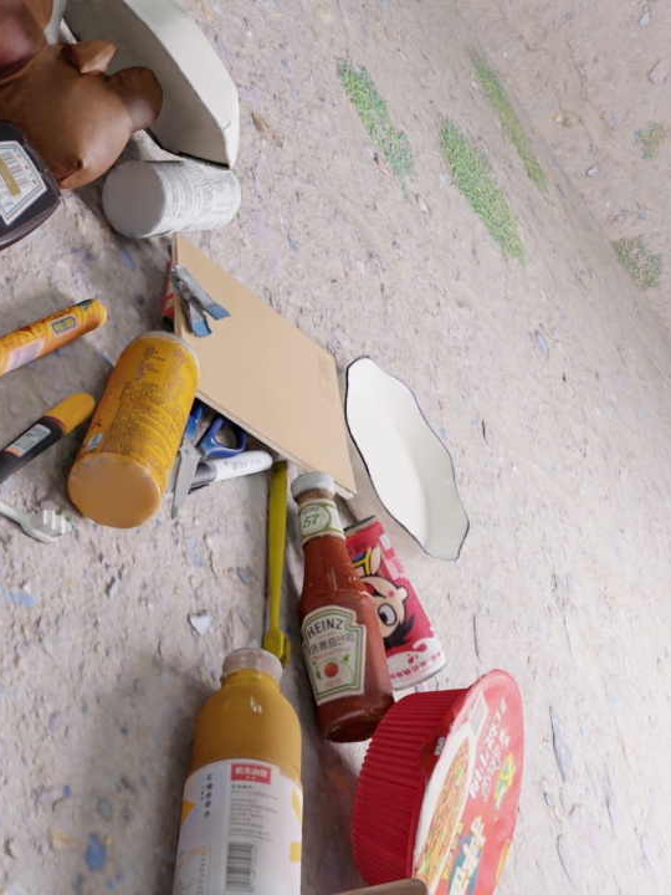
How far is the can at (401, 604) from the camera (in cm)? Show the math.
Opposite edges: (368, 517), (422, 683)
Real span parallel to the image plane ≈ 14.0 cm
Span in the image = √((422 - 368)² + (683 - 517)²) = 175 px
Focal length ≈ 1140 px
Depth = focal length · real span / span in the image = 1140 · 14.0 / 175 = 91.2 cm
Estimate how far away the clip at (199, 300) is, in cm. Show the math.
Opposite edges: (171, 265), (225, 319)
Real span parallel to the image plane ≈ 5.6 cm
Span in the image = √((225 - 171)² + (319 - 265)²) = 76 px
Depth = focal length · real span / span in the image = 1140 · 5.6 / 76 = 84.0 cm
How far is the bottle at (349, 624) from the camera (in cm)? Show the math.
Opposite edges: (306, 472), (359, 742)
Real span parallel to the image plane ≈ 20.5 cm
Span in the image = √((359 - 306)² + (742 - 472)²) = 275 px
Depth = focal length · real span / span in the image = 1140 · 20.5 / 275 = 85.0 cm
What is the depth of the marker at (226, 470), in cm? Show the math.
Opposite edges: (191, 480), (273, 457)
Real span parallel to the image plane ≈ 6.3 cm
Span in the image = √((273 - 191)² + (480 - 457)²) = 85 px
Depth = focal length · real span / span in the image = 1140 · 6.3 / 85 = 84.5 cm
